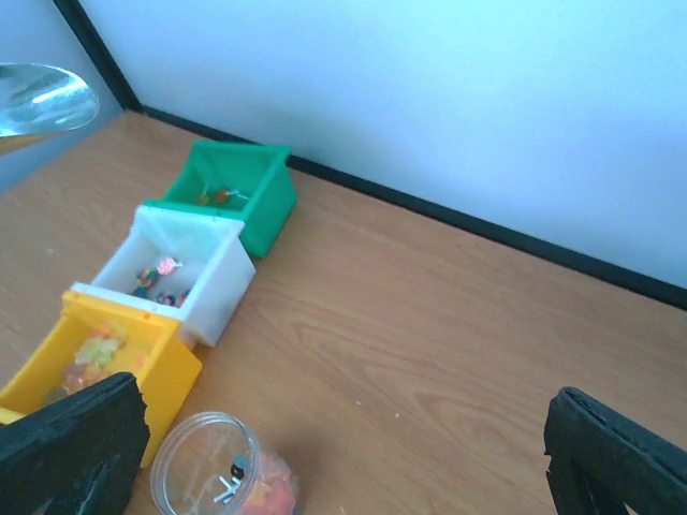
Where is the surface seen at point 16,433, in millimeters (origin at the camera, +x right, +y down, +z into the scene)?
(-49, 27, 63)

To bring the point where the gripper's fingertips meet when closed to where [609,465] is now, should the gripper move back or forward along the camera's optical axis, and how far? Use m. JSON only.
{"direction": "back", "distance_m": 0.024}

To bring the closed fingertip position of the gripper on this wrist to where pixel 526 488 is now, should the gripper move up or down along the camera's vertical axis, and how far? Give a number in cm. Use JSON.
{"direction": "down", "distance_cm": 13.9}

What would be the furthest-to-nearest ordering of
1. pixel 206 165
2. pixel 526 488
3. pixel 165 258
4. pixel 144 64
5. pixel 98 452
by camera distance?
pixel 144 64
pixel 206 165
pixel 165 258
pixel 526 488
pixel 98 452

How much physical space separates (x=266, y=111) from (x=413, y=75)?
0.262m

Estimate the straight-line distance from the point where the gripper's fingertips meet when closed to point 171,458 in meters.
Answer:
0.219

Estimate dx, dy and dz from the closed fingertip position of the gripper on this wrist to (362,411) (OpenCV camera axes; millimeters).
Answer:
(15, 102, 272)

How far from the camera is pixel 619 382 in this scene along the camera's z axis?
0.345m

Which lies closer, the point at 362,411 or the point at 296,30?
the point at 362,411

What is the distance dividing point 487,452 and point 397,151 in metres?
0.332

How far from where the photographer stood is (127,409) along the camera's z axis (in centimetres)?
8.5

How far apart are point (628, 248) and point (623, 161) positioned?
4.02 inches

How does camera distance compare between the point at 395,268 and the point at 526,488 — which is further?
the point at 395,268

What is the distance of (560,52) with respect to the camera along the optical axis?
319 millimetres

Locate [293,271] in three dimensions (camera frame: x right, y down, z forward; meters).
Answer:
(-0.058, 0.017, 0.480)

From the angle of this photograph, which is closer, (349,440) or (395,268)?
(349,440)

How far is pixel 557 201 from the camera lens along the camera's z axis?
0.420m

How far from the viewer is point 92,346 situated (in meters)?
0.443

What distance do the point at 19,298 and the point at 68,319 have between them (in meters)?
0.157

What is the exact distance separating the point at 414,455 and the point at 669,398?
20.7 centimetres

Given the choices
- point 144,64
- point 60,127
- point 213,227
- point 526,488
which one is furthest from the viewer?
point 144,64

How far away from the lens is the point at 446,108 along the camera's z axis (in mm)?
418

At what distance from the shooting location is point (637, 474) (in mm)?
65

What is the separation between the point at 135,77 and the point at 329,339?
0.667 meters

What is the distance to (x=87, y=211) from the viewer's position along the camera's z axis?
61.9cm

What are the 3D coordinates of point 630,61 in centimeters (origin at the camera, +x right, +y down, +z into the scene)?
(20.5, -13.9, 29.7)

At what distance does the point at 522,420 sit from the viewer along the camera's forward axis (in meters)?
0.340
